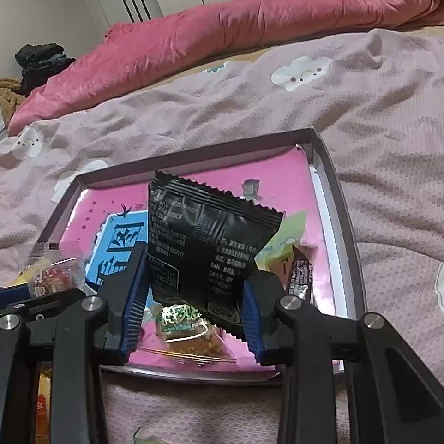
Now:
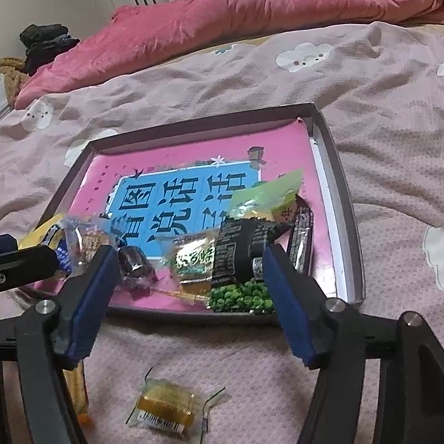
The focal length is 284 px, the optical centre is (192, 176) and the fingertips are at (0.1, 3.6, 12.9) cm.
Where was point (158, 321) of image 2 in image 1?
[146, 379]
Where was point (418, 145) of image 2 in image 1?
[429, 170]
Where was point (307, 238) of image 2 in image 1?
[305, 295]
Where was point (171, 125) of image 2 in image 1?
[160, 158]
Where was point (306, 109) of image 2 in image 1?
[304, 135]
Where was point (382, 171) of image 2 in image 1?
[391, 205]
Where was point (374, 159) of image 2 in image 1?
[381, 190]
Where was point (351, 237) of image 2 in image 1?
[354, 280]
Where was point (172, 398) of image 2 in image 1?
out of view
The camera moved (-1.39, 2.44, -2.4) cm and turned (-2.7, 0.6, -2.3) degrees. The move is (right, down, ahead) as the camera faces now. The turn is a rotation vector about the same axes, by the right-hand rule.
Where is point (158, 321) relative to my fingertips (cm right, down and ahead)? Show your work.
Match in image 1: (146, 379)
Lens distortion: too large to triangulate
Estimated depth ≈ 18.2 cm
Right of the camera ≈ -2.4 cm
Down from the camera ≈ 10.3 cm
Offset = (right, down, depth) - fingertips = (-2.4, 10.3, 18.2) - (0.1, 3.6, 12.9) = (-2.5, 6.7, 5.3) cm
Between the fingers? no
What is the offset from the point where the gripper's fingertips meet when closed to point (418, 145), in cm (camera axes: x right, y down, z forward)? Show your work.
Match in image 1: (429, 170)
Lens distortion: too large to triangulate
Estimated depth ≈ 21.1 cm
Right of the camera ≈ 22.1 cm
Down from the camera ≈ -3.0 cm
Offset = (right, down, depth) - fingertips = (22.1, -3.0, 21.1) - (0.1, 3.6, 12.9) = (22.0, -6.6, 8.2) cm
Between the fingers? no
